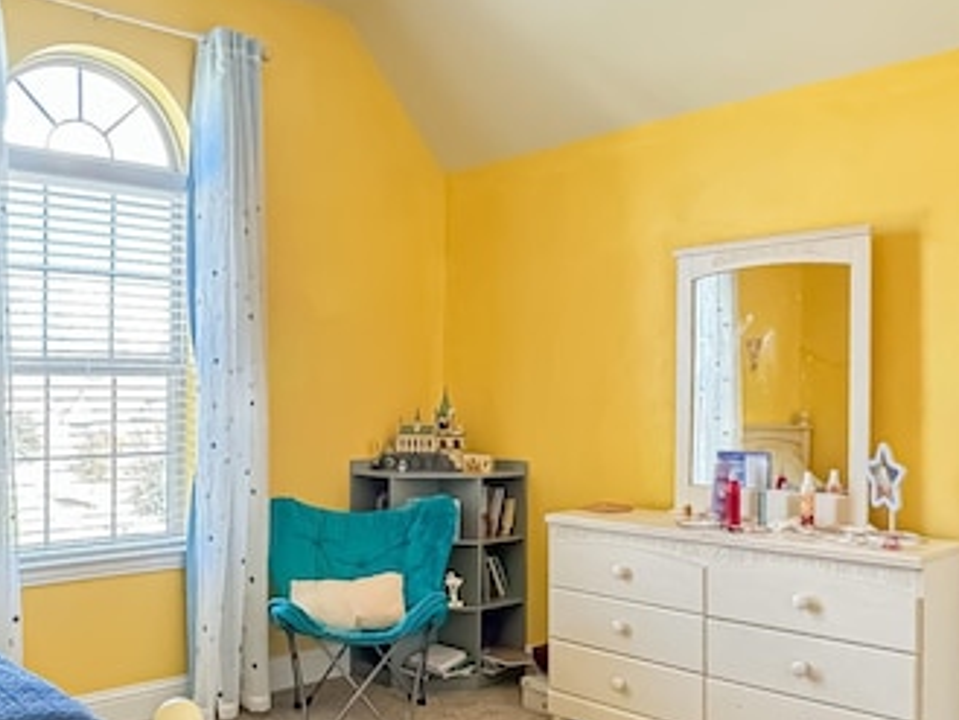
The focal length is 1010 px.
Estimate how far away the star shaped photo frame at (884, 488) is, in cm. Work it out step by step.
Edges: (887, 443), (886, 547)
Real size ~ 32.0 cm
Size in the image = sqrt((887 - 886)**2 + (547 - 443)**2) = 104 px
Depth = focal length * real size / size in the image = 1010 * 32.0 / 104 = 310.8 cm
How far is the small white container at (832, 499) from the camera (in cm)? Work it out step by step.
Edges: (833, 469), (831, 529)
Real size ~ 19.1 cm
Size in the image = sqrt((833 - 831)**2 + (529 - 469)**2) = 60 px
Depth = focal length * real size / size in the image = 1010 * 19.1 / 60 = 321.5 cm
